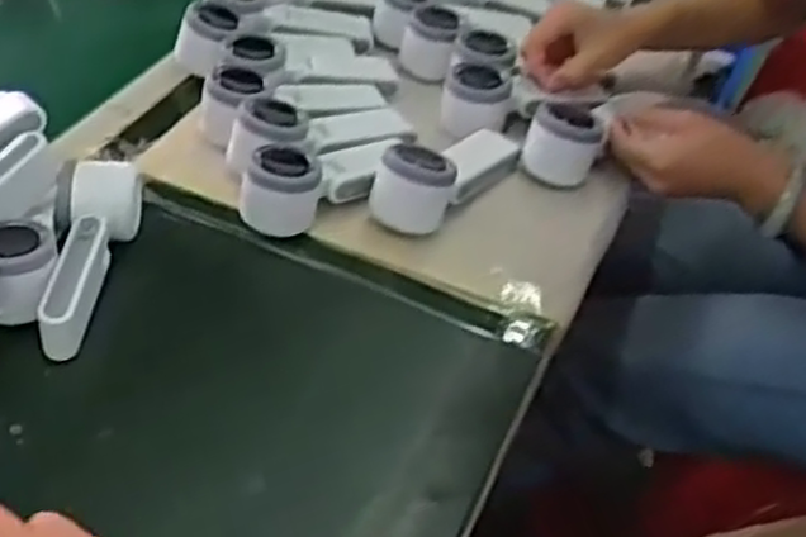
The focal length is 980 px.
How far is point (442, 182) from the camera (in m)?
0.762
